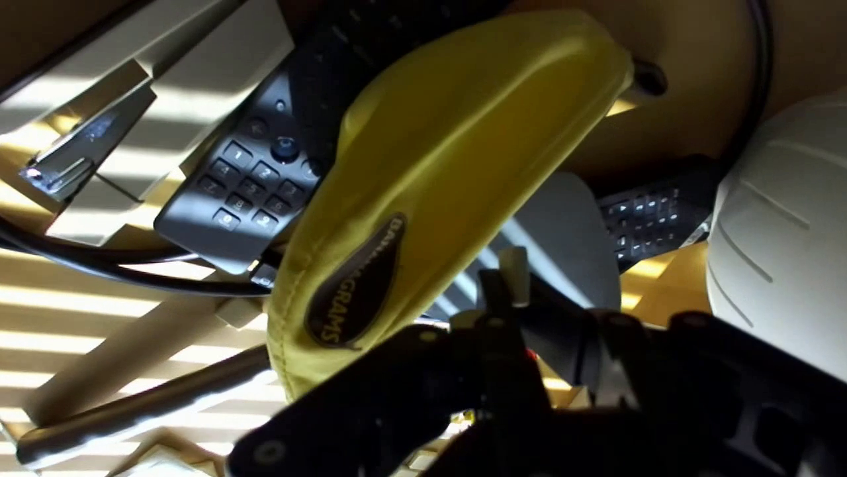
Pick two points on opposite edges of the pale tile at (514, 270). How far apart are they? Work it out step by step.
True size: about 2.1 cm
Endpoints: (510, 246), (520, 307)
Apparent size = sqrt((520 - 510)^2 + (307 - 246)^2) = 62 px
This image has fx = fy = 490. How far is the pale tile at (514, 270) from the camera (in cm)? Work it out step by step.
Depth = focal length * true size / apparent size = 490 * 2.1 / 62 = 16.6 cm
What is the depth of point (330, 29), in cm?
18.5
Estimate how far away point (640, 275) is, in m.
0.339
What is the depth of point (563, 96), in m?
0.184
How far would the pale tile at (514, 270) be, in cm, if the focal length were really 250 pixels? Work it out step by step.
Depth = focal length * true size / apparent size = 250 * 2.1 / 62 = 8.5 cm
